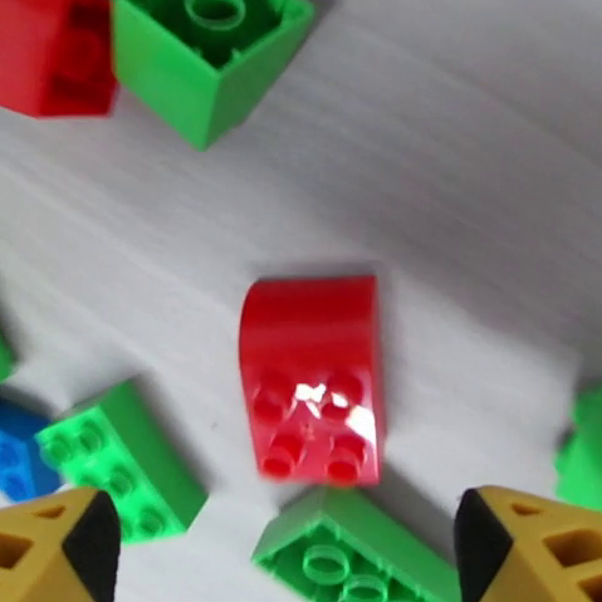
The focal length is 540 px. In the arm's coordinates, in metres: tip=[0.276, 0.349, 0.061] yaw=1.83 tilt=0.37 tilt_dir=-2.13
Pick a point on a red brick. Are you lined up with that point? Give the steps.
Red brick: pixel (312, 373)
Spot straight below the gripper: (337, 446)
Offset right in the image ≈ -0.006 m
Offset up in the image ≈ 0.018 m
Image right, in the arm's axes = (cos(yaw), sin(yaw)) = (cos(1.83), sin(1.83)) = (-0.256, 0.967)
Image up, in the arm's axes = (-sin(yaw), cos(yaw)) = (-0.967, -0.256)
Move = offset right × image right + offset up × image up = -0.006 × (-0.256, 0.967) + 0.018 × (-0.967, -0.256) = (-0.016, -0.010) m
New position = tip + move = (0.276, 0.349) + (-0.016, -0.010) = (0.260, 0.339) m
Distance to move = √((-0.016)² + (-0.010)²) = 0.019 m
Lined up (within 0.02 m)? 0.019 < 0.02, so yes
